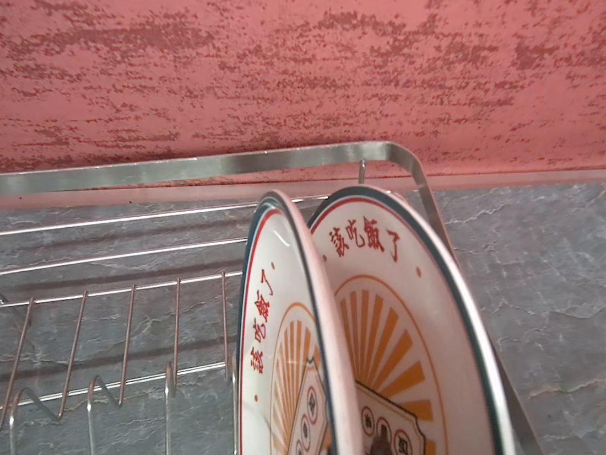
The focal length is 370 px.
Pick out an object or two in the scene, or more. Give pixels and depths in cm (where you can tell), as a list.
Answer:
- upright sunburst plate (282, 365): 17.4 cm
- end rack plate (415, 330): 11.7 cm
- single dish rack (231, 164)

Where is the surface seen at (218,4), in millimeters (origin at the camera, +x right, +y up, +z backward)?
(-50, 130, -250)

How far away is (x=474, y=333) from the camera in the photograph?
3.38 inches

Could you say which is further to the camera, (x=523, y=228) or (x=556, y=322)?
(x=523, y=228)

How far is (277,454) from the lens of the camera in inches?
7.00

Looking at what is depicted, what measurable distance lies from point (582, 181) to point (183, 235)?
39.3cm

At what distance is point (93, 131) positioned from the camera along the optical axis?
0.325 meters

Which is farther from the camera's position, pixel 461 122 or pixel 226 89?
pixel 461 122

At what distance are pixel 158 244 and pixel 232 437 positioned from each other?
156mm

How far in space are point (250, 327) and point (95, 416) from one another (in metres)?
0.127

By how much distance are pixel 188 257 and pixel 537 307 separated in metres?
0.289

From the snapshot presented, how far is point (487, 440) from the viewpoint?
0.081 metres

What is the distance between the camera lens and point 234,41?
0.269 m

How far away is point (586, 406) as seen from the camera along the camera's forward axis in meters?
0.238

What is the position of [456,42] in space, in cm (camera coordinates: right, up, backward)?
(11.7, 12.9, -27.2)

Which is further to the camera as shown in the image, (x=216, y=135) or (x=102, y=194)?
(x=102, y=194)

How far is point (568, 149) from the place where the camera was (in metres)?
0.371

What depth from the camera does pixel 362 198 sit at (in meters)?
0.138
